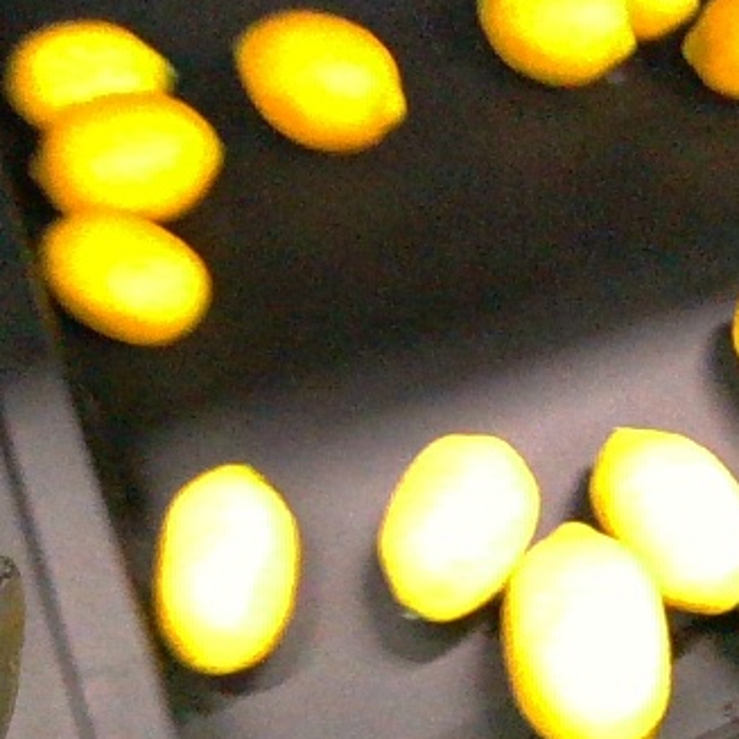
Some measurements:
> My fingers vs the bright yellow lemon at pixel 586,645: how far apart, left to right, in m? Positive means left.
-0.080
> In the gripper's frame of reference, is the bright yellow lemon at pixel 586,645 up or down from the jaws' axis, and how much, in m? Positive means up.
-0.157
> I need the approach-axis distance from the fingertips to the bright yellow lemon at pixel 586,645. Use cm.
14.6
